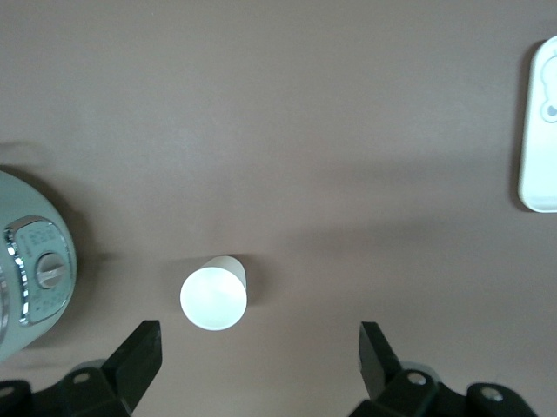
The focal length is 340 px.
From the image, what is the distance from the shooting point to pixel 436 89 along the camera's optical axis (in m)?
0.431

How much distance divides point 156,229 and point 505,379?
552mm

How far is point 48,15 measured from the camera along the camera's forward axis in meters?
0.416

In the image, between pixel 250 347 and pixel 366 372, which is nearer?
pixel 366 372

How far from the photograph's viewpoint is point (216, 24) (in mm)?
418

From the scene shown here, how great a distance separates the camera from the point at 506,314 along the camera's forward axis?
1.575 ft

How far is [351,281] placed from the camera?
47.2cm

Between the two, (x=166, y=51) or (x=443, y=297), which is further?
(x=443, y=297)

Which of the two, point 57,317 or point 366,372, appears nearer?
point 366,372

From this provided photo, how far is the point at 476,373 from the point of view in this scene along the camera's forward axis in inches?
19.46

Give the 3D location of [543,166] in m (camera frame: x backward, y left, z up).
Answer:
(-0.443, -0.347, 0.061)

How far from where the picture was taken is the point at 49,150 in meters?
0.442

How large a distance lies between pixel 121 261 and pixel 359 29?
1.447ft

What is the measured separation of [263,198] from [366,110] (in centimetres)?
17.7

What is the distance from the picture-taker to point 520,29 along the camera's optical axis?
41.9 cm

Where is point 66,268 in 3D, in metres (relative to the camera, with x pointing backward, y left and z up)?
(-0.401, 0.257, -0.068)

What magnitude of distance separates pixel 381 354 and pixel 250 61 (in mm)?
396

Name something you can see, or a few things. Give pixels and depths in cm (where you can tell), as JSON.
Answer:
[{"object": "glass lid", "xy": [3, 300]}, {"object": "cream tray", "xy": [541, 129], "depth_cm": 43.6}]
